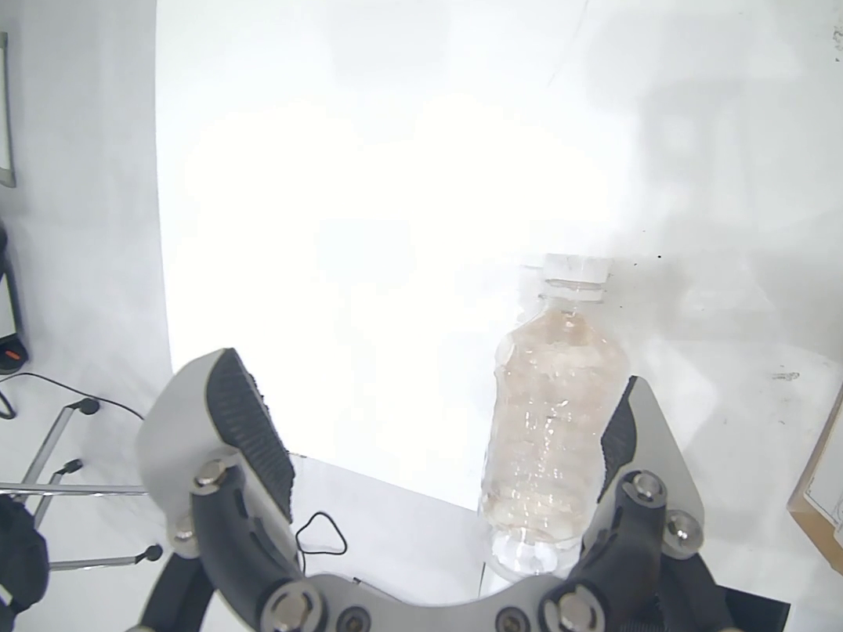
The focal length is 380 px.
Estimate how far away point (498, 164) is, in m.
0.204
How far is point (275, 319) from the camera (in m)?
0.275
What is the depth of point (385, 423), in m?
0.274
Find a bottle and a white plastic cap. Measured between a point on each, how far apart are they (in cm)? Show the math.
Bottle: at (561, 376), depth ≈ 18.5 cm
White plastic cap: at (571, 276), depth ≈ 17.5 cm
Gap across the image ≈ 4.7 cm
Depth gap = 18.5 - 17.5 = 1.0 cm
Distance = √(gap across the image² + depth gap²) = √(4.7² + 1.0²) = 4.8 cm
